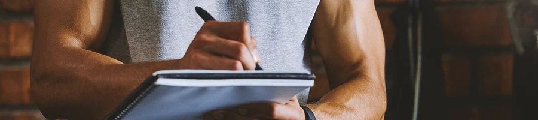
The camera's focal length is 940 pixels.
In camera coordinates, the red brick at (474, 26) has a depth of 2.08 metres.
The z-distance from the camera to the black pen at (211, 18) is 1.25 metres.
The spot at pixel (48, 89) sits 1.49 metres from the camera.
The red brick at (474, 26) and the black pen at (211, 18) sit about 0.99 metres from each other.
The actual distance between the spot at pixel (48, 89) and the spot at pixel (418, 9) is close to 0.81 metres.
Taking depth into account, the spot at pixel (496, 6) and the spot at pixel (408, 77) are 0.28 metres apart.
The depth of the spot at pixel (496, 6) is 2.07 metres.
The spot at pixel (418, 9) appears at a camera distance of 1.95 metres.
